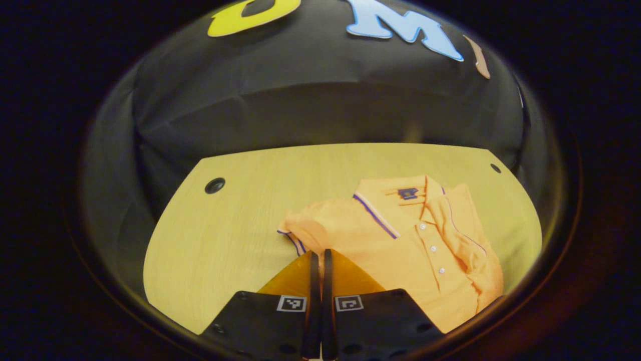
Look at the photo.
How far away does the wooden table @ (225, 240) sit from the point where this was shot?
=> The camera is separated from the wooden table @ (225, 240) by 21.9 cm.
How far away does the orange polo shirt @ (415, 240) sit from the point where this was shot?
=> The camera is separated from the orange polo shirt @ (415, 240) by 19.7 cm.
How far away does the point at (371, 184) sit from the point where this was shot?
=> The camera is separated from the point at (371, 184) by 30.4 cm.
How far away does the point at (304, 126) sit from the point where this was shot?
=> The camera is separated from the point at (304, 126) by 41.3 cm.
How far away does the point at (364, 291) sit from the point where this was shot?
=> The camera is separated from the point at (364, 291) by 7.1 cm.
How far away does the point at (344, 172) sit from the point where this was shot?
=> The camera is separated from the point at (344, 172) by 34.8 cm.
